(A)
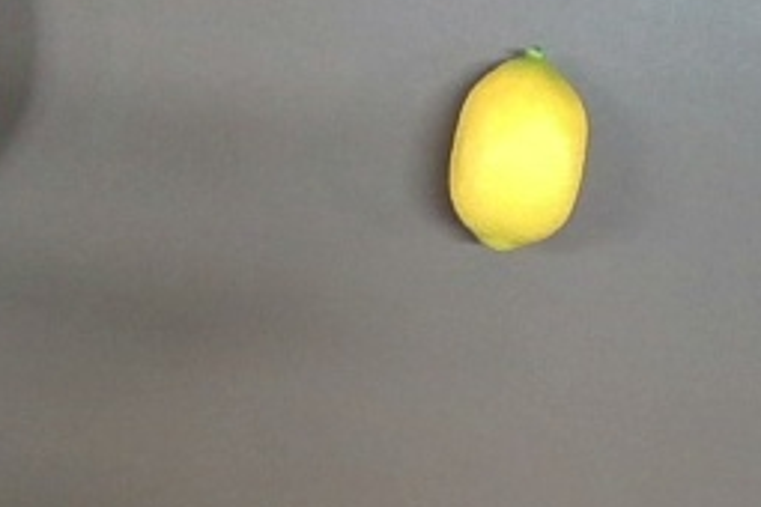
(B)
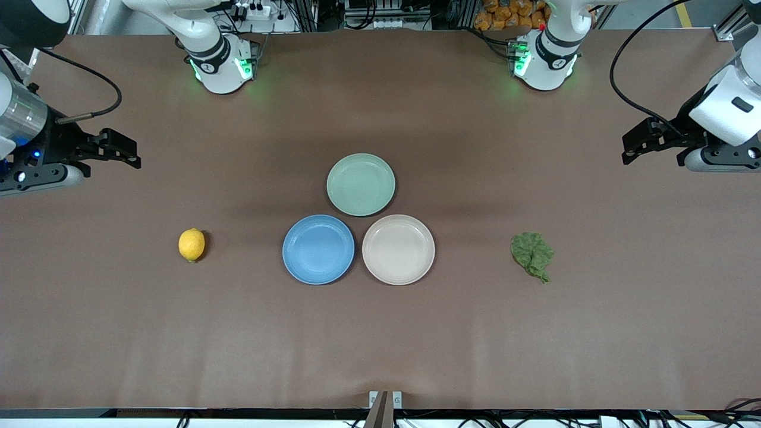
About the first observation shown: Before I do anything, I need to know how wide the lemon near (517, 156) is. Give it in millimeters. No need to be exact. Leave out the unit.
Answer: 60
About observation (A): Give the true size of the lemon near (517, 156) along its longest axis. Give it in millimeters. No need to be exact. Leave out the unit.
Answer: 91
